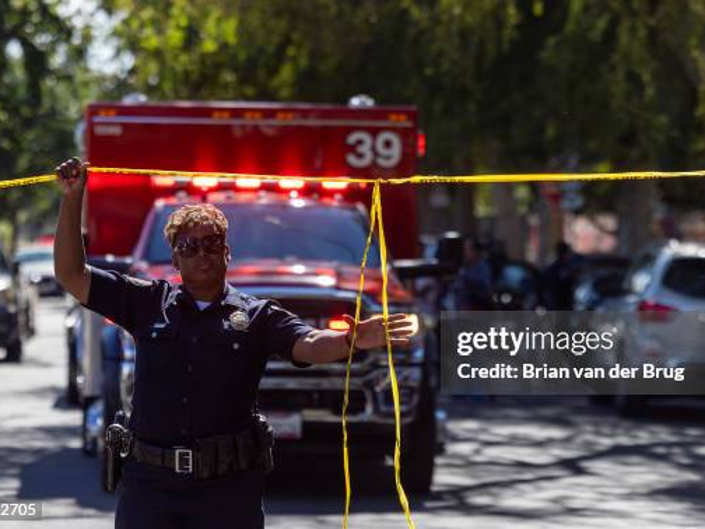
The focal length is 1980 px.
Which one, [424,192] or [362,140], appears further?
[424,192]

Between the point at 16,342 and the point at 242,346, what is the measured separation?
2128 cm

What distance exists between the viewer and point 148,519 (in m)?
6.24

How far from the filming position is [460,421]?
61.3 feet

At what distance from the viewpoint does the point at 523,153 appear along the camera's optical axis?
27799 millimetres

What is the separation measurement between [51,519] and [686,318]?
7668 mm

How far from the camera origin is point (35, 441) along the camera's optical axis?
1584 cm

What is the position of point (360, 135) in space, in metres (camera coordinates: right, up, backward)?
(0.07, 1.10, -16.89)

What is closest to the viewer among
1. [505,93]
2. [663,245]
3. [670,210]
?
[663,245]

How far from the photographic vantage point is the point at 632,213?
40.3 m

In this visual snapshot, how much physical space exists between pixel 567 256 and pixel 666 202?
31559 millimetres

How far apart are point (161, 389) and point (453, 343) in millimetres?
2929

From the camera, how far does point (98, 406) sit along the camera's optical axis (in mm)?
13690

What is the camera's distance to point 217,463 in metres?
6.30

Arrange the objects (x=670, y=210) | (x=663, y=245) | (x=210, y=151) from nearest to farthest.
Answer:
(x=210, y=151)
(x=663, y=245)
(x=670, y=210)

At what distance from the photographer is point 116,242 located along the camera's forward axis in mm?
16636

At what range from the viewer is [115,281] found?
21.8 ft

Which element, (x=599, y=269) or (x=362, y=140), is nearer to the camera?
(x=362, y=140)

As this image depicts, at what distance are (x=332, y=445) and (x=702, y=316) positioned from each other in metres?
4.21

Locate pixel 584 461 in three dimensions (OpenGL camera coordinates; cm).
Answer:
(177, -150, -1508)

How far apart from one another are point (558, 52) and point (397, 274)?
341 inches

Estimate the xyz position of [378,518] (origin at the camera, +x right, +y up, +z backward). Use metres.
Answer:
(0.15, -1.47, -11.48)

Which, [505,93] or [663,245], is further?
[505,93]
